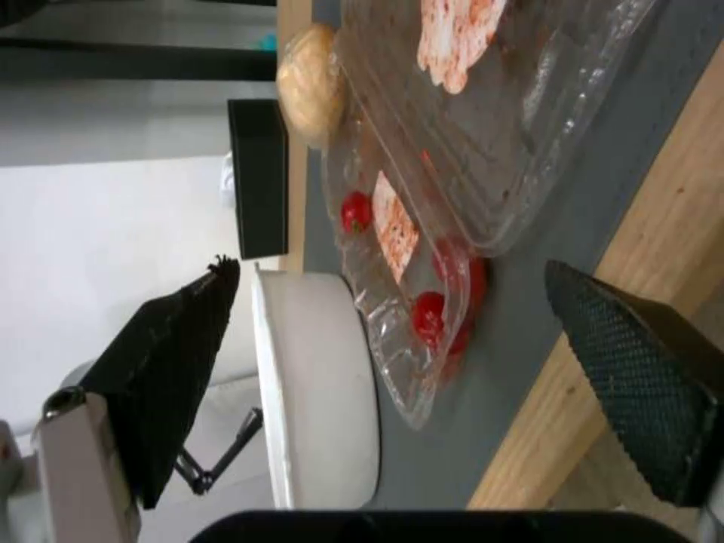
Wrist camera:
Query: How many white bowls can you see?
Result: There is one white bowl.
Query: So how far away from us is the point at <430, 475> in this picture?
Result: approximately 26.4 centimetres
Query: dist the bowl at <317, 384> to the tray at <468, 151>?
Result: approximately 18.9 centimetres
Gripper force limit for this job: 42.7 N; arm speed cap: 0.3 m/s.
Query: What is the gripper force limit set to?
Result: 42.7 N
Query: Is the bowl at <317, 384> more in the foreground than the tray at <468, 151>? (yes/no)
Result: no
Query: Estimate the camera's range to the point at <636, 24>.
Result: approximately 11.2 centimetres
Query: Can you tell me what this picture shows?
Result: Between two dark gripper fingers, an open clear plastic package with small red items lies on a grey surface, next to a white bowl and a round beige object.
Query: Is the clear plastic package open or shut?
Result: Open
